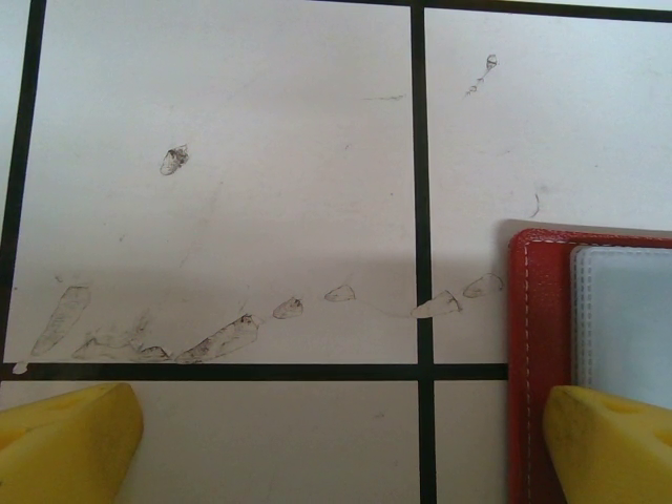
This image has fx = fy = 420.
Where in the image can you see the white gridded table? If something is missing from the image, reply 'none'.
210,210
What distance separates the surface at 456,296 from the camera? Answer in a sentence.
I'd say 4.1 inches.
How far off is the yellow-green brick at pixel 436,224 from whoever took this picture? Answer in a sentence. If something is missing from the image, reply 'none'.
none
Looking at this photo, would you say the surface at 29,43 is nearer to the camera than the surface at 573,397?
no
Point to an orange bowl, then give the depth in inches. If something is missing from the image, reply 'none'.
none
